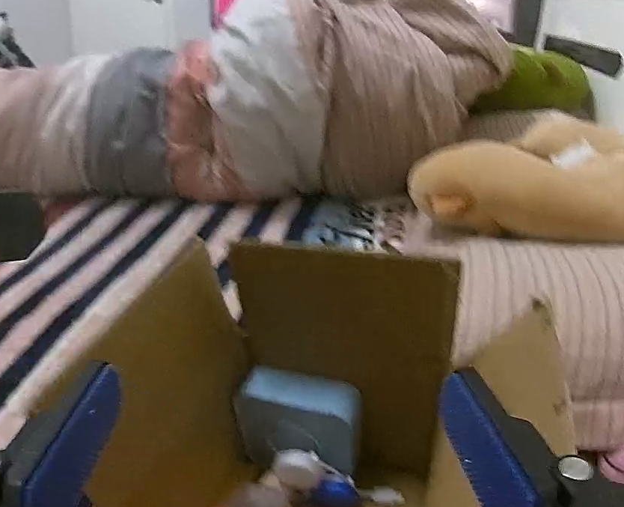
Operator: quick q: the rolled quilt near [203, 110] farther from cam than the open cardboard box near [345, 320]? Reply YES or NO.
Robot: YES
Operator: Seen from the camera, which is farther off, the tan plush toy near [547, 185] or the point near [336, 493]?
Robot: tan plush toy
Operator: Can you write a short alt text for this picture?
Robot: An open cardboard box with a few small items inside stands before a bed with striped bedding and a tan plush toy.
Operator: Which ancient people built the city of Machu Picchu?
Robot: The Inca
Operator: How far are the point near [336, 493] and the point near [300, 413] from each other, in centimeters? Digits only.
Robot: 5.8
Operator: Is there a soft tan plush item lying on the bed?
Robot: Yes, on the right.
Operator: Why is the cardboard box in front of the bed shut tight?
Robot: It isn't shut; it's open.
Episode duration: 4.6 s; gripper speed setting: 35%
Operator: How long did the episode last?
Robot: The episode lasted 4.6 seconds.
